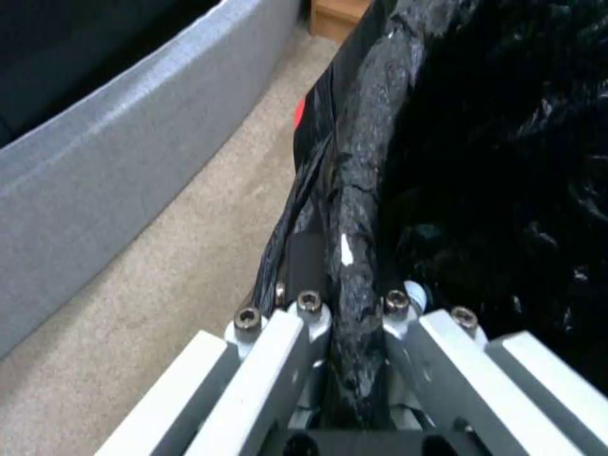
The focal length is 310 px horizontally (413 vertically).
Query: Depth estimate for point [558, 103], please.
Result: 0.162 m from the camera.
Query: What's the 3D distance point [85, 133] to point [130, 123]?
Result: Best guess: 0.056 m.
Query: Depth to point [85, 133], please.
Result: I'd say 0.382 m.
